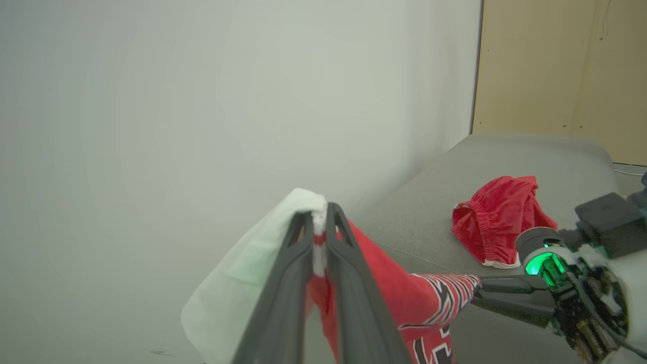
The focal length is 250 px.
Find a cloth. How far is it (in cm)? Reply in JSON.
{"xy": [502, 211], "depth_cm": 45.7}
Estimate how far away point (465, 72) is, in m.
1.596
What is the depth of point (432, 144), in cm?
151.5
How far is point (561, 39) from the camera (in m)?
1.240
